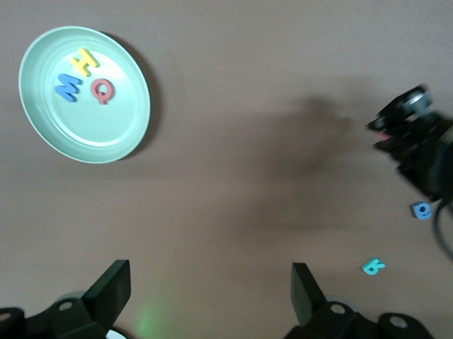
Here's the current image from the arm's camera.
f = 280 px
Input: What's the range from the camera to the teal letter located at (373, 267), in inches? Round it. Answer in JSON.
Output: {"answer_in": 20}
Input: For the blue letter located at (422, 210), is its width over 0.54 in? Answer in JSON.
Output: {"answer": true}
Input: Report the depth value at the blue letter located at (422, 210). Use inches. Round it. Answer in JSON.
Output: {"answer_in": 19}
